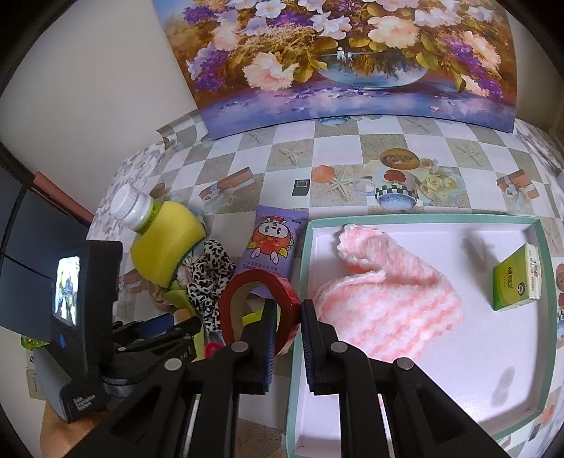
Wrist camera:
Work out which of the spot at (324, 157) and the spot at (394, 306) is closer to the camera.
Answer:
The spot at (394, 306)
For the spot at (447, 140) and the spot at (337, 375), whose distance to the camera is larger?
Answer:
The spot at (447, 140)
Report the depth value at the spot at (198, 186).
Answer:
33.2cm
